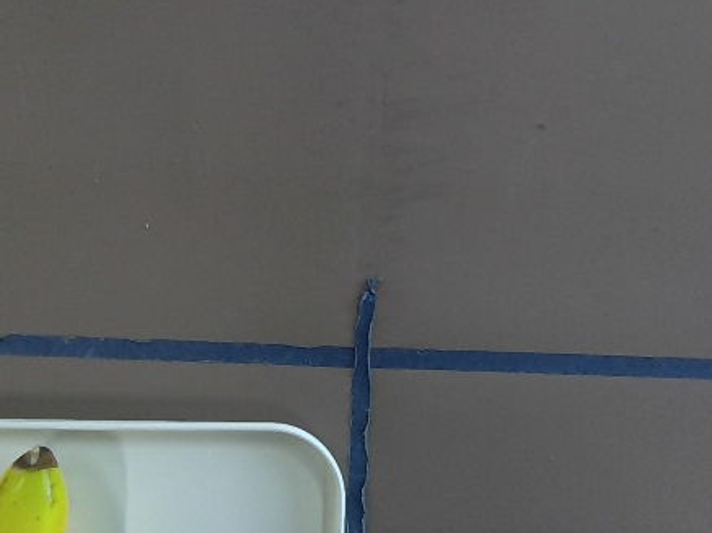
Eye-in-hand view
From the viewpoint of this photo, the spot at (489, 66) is 0.346 metres away.
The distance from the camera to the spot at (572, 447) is 0.356 metres.
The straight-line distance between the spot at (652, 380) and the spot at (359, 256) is 0.152 metres.
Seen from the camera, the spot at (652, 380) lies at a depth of 0.354 metres.
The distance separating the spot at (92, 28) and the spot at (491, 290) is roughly 0.216 metres.
